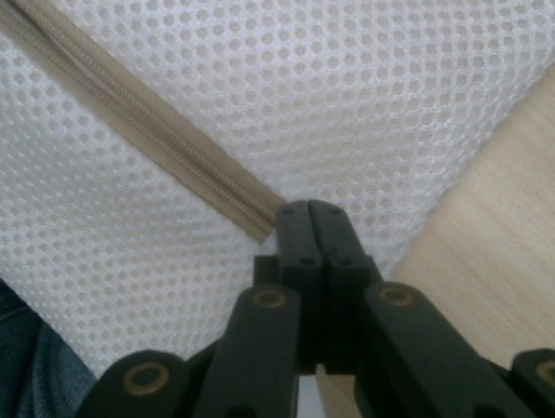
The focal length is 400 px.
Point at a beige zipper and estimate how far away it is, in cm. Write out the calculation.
Location: (142, 126)
Edges: (108, 121), (140, 82)
Size in pixels = sqrt((140 - 108)^2 + (121 - 82)^2) = 50 px
Real size: about 1.5 cm
Depth = focal length * real size / size in pixels = 400 * 1.5 / 50 = 12.0 cm
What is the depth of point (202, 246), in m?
0.098
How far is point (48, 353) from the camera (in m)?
0.214
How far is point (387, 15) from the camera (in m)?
0.110
